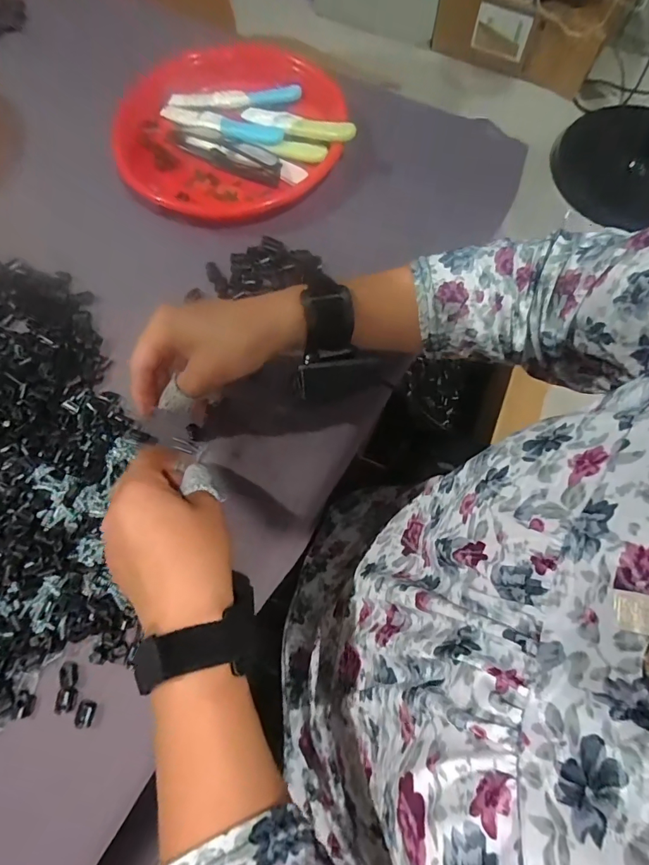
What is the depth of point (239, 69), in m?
0.46
